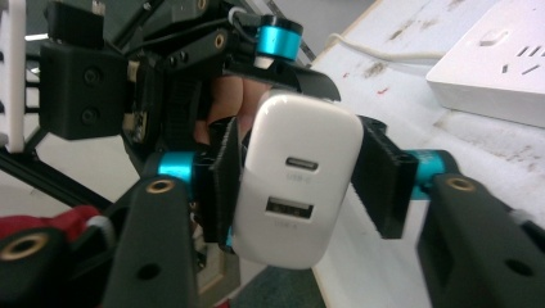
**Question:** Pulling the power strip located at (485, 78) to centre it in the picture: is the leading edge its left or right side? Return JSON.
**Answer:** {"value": "left"}

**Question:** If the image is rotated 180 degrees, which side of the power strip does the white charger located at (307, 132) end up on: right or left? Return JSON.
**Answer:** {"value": "right"}

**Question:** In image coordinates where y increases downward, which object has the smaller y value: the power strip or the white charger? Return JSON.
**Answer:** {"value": "the power strip"}

